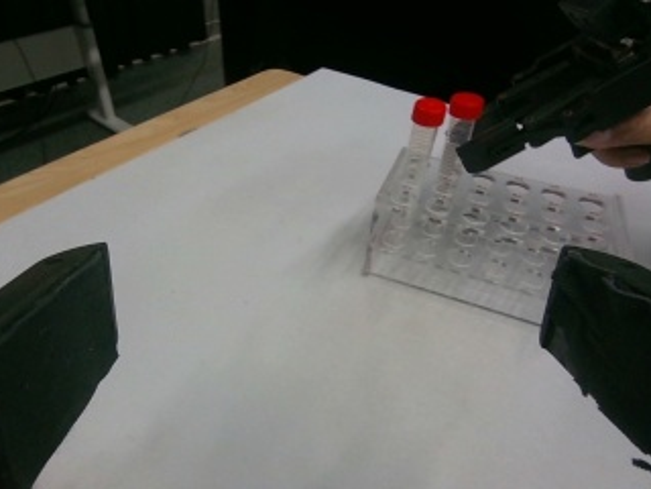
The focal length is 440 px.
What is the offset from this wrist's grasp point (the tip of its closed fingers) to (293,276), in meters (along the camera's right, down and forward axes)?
(-0.025, 0.017, 0.231)

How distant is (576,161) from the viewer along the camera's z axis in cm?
50.1

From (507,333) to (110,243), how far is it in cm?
31.4

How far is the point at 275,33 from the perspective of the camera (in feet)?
4.699

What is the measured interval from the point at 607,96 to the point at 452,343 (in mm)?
178

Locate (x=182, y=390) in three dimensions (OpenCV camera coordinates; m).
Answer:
(-0.088, 0.089, 0.263)

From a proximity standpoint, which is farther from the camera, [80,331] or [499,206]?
[499,206]

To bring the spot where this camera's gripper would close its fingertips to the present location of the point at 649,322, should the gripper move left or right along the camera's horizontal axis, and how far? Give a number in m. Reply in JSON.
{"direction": "right", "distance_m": 0.049}

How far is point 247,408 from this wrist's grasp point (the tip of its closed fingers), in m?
0.176

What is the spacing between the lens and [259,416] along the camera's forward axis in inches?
10.05

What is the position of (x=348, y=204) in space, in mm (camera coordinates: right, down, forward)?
(21, -37, 420)

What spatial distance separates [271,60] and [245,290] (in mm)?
1360

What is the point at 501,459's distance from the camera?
0.249 m

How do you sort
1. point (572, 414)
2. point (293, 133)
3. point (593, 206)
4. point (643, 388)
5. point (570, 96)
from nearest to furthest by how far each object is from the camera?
1. point (643, 388)
2. point (572, 414)
3. point (570, 96)
4. point (593, 206)
5. point (293, 133)

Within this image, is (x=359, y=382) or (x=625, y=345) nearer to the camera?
(x=625, y=345)

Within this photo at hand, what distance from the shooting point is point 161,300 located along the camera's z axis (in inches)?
12.41

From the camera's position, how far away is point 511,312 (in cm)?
32.4

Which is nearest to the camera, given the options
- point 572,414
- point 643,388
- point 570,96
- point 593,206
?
point 643,388

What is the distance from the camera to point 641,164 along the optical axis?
13.23 inches

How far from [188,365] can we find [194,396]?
23 millimetres

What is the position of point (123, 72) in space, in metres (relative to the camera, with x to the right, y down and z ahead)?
(-1.048, -0.891, 2.197)

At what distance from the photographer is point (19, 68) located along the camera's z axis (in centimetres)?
143.2

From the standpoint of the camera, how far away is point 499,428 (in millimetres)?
262

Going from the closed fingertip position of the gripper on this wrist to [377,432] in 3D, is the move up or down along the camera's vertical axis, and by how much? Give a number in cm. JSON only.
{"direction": "down", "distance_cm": 9.9}

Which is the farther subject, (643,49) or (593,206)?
(593,206)

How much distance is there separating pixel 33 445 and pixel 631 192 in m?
0.535

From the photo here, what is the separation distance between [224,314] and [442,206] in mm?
168
